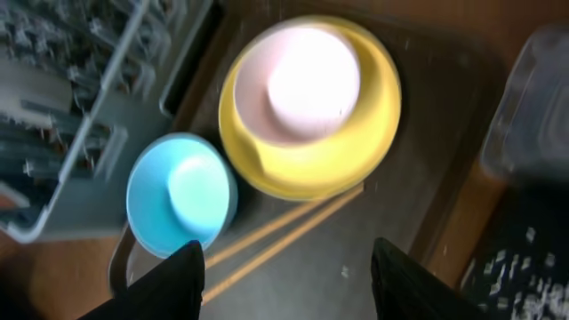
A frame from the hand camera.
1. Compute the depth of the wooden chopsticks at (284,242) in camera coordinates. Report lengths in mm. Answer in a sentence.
The z-distance from the camera to the wooden chopsticks at (284,242) is 296 mm.
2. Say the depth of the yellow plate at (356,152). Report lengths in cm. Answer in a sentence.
From the lens, the yellow plate at (356,152) is about 28.3 cm away.
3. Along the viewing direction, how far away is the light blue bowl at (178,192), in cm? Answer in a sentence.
Measured from the camera, the light blue bowl at (178,192) is 33.7 cm away.
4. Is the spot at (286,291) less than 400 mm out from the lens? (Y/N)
Y
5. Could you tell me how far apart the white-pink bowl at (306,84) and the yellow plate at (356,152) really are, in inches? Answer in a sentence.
The distance from the white-pink bowl at (306,84) to the yellow plate at (356,152) is 3.5 in.
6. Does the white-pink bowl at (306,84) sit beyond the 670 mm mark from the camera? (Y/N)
N
